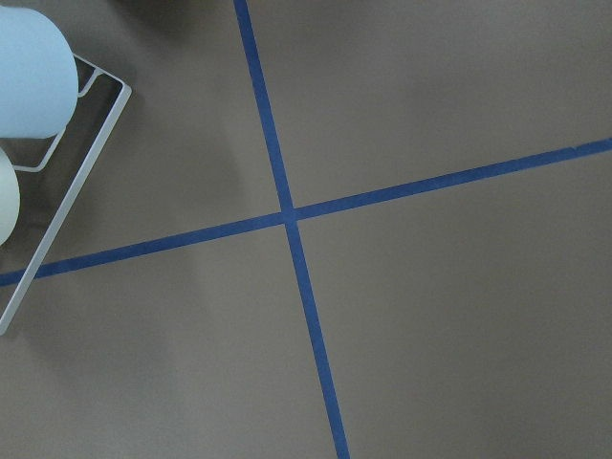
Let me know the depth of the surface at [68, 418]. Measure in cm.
Approx. 35.7 cm
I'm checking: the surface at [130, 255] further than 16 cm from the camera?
Yes
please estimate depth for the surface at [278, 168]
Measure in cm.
Approx. 35.3 cm
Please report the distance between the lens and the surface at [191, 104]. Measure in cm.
Approx. 35.1 cm
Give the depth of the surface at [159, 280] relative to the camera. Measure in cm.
Approx. 35.5 cm
